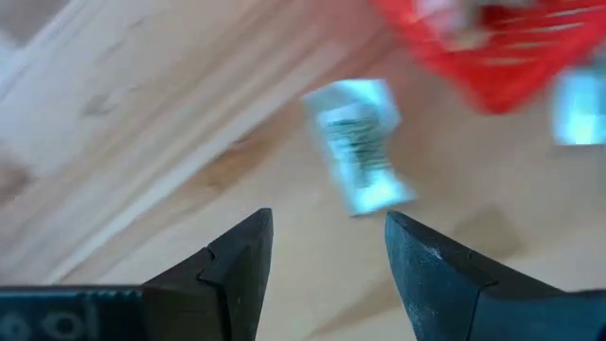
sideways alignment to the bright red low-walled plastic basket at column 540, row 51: 51mm to the right
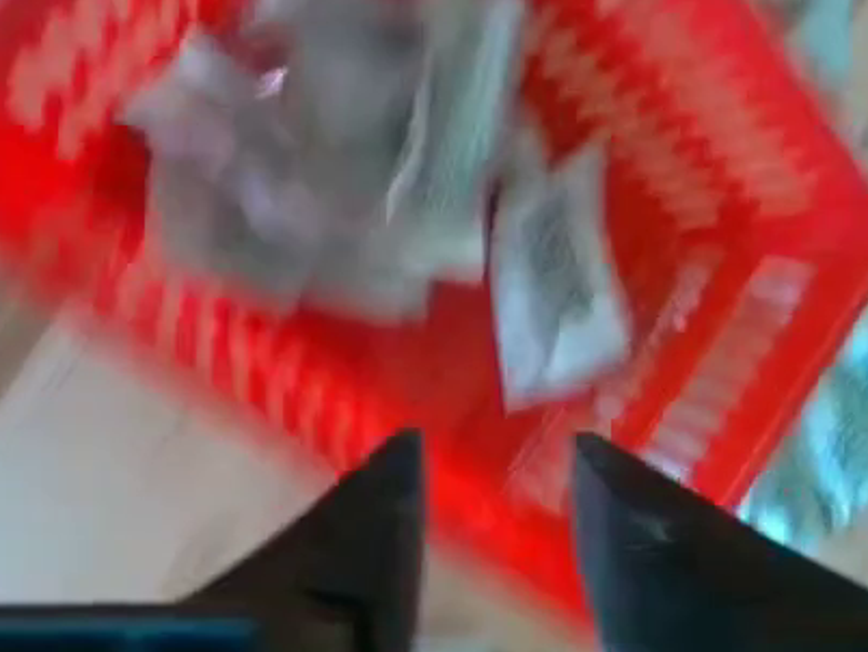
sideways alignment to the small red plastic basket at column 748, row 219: 65mm to the right
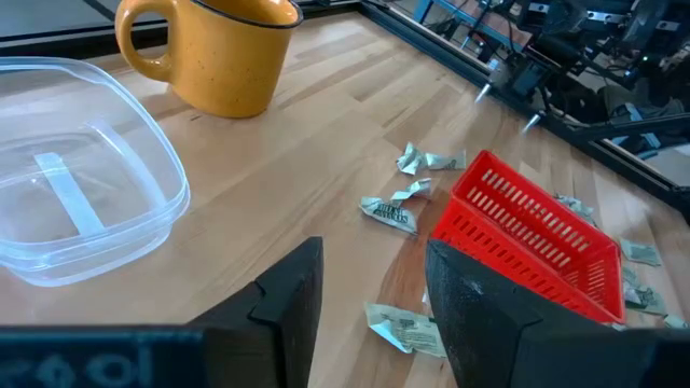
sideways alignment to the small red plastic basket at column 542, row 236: 184mm to the right
